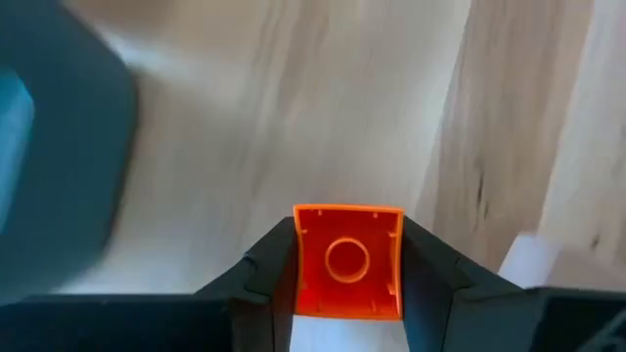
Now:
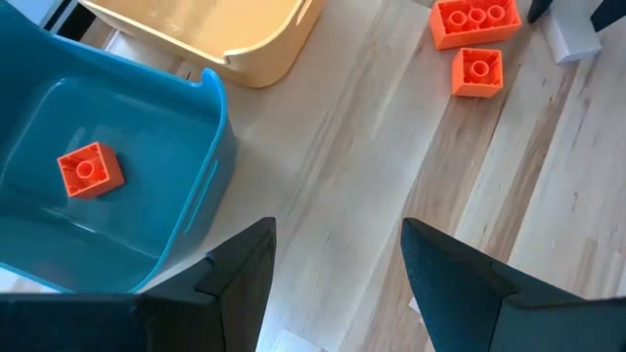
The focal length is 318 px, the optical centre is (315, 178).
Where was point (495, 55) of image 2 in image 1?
out of view
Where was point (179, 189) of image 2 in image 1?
hidden
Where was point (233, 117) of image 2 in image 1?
[126, 42]
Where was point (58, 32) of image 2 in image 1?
out of view
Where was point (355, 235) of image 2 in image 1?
[356, 191]
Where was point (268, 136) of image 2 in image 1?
[183, 56]
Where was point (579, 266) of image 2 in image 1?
out of view
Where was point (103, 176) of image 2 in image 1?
out of view
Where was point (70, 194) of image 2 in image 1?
out of view
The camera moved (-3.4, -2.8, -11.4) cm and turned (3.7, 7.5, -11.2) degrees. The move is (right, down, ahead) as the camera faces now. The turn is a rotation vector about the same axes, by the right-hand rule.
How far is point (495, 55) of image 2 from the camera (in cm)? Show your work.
Match in image 1: out of view, so can't triangulate
Depth ≈ 25.1 cm
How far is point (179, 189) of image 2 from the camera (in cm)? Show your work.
Match in image 1: hidden, so can't triangulate
Depth ≈ 25.3 cm
